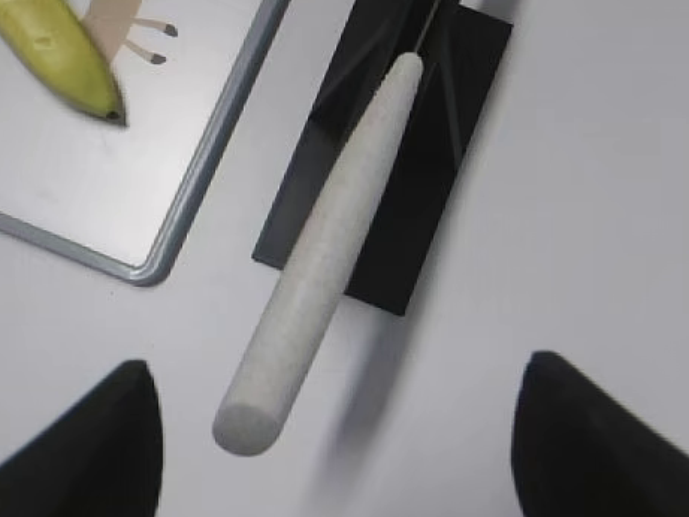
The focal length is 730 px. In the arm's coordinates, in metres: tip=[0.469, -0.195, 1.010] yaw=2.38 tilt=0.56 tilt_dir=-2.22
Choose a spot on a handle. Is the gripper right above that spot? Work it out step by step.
Handle: pixel (293, 323)
Going straight down, the gripper lands at: (366, 380)
Error right in the picture: about -0.017 m
Error up in the picture: about 0.020 m
Picture right, in the arm's axes = (cos(yaw), sin(yaw)) = (cos(2.38), sin(2.38)) = (-0.724, 0.690)
Picture up, in the arm's axes = (-sin(yaw), cos(yaw)) = (-0.690, -0.724)
Move = error right * picture right + error up * picture up = -0.017 * (-0.724, 0.690) + 0.020 * (-0.690, -0.724) = (-0.001, -0.026) m
Target = tip + move = (0.469, -0.195) + (-0.001, -0.026) = (0.468, -0.221) m
Distance to move = sqrt((-0.001)^2 + (-0.026)^2) = 0.026 m
Lined up (within 0.02 m)? 0.026 >= 0.02, so no
